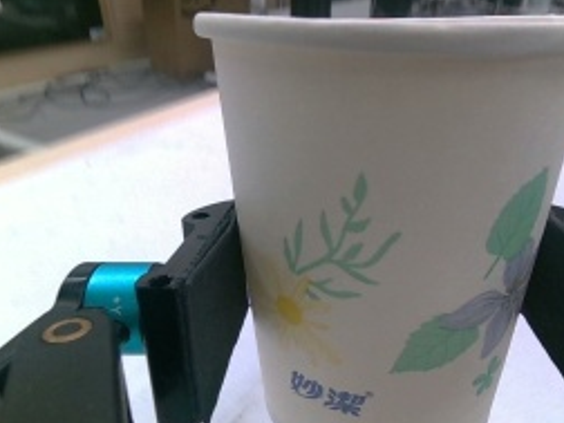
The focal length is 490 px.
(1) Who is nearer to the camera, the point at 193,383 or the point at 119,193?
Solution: the point at 193,383
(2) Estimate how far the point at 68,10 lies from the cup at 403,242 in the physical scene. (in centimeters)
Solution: about 277.8 cm
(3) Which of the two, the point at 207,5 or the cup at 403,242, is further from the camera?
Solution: the point at 207,5
